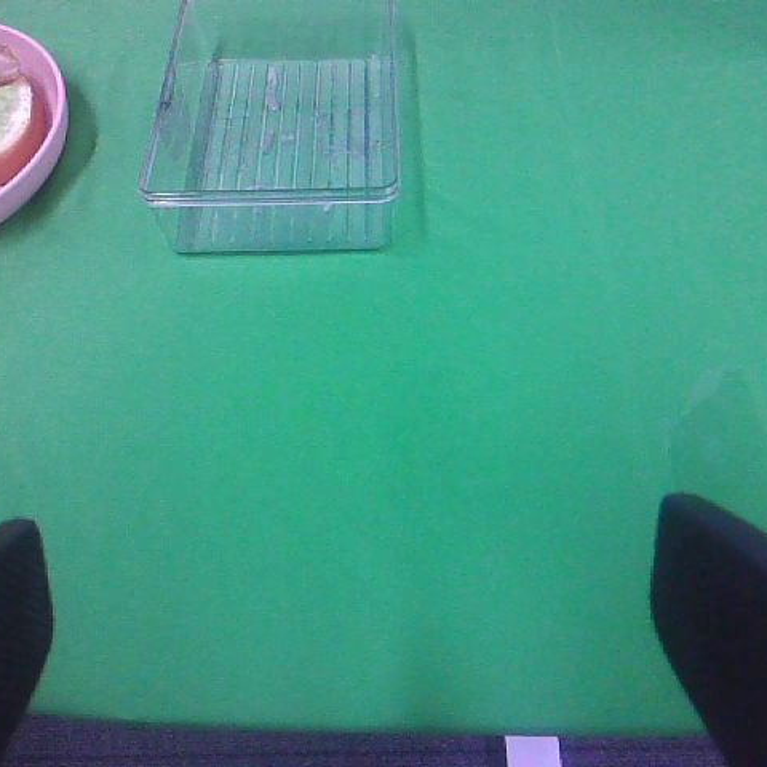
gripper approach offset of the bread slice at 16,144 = 0.376 metres
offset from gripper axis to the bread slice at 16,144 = 0.176 metres left, 0.021 metres up
